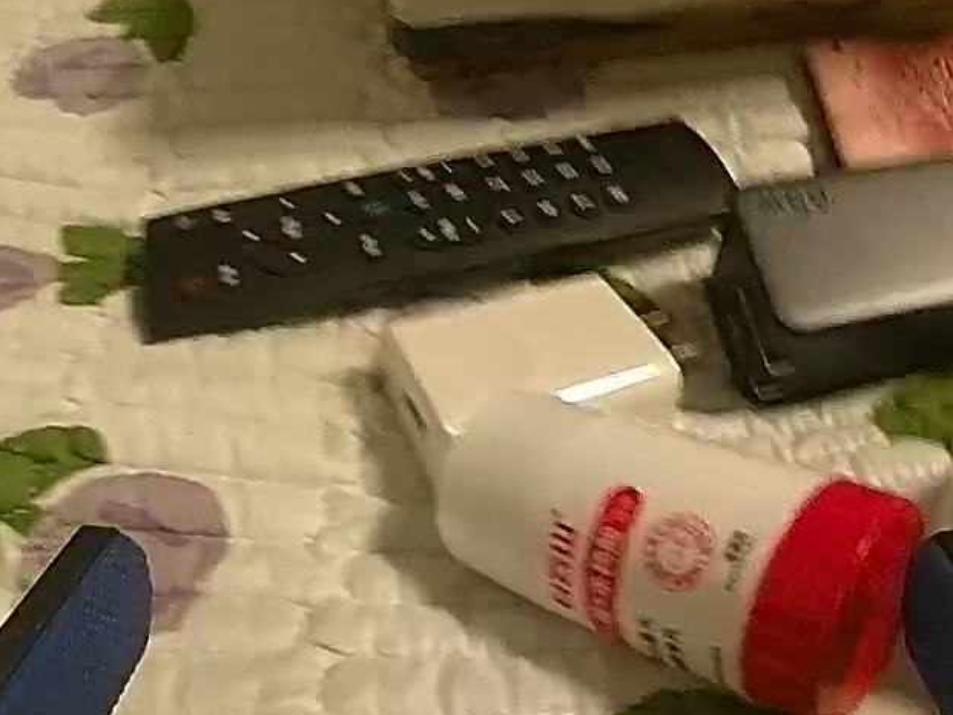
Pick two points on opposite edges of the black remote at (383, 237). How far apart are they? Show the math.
Physical size ≈ 15.2 cm
Edges: (133, 283), (728, 176)
Size in the image = sqrt((728 - 133)^2 + (283 - 176)^2) = 605 px
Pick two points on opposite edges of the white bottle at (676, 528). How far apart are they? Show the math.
Physical size ≈ 3.3 cm
Edges: (636, 647), (706, 444)
Size in the image = sqrt((706 - 636)^2 + (647 - 444)^2) = 215 px
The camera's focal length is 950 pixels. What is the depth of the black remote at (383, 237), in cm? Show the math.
Distance = focal length * physical size / size in the image = 950 * 15.2 / 605 = 23.9 cm
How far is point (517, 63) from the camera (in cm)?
27.9
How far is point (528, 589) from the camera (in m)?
0.150
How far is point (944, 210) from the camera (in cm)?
21.0
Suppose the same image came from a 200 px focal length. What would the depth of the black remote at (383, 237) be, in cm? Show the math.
Distance = focal length * physical size / size in the image = 200 * 15.2 / 605 = 5.0 cm
